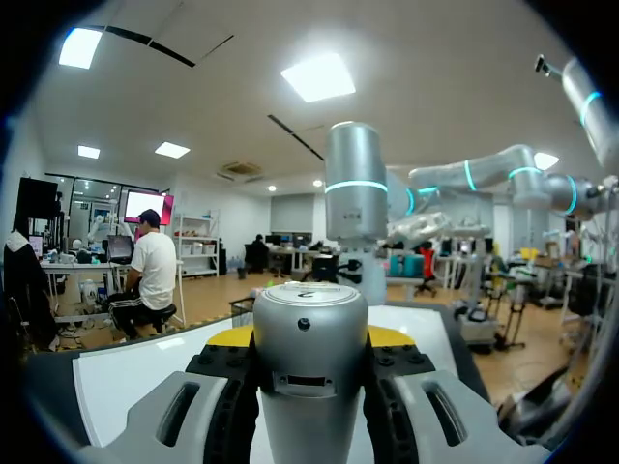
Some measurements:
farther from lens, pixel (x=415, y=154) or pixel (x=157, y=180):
Pixel (x=157, y=180).
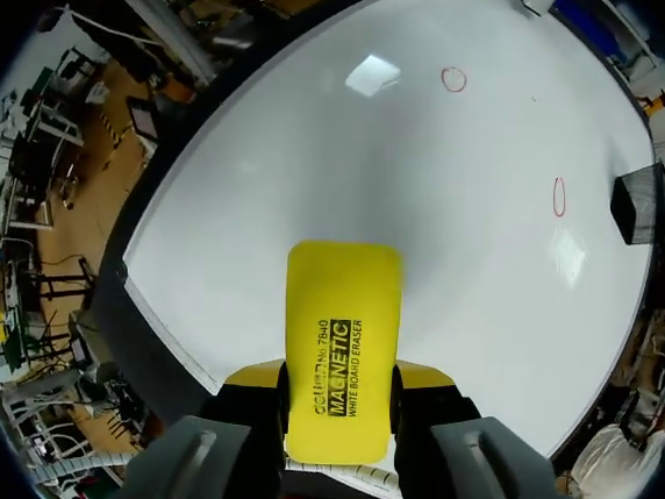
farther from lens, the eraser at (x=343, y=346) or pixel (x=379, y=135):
Pixel (x=379, y=135).
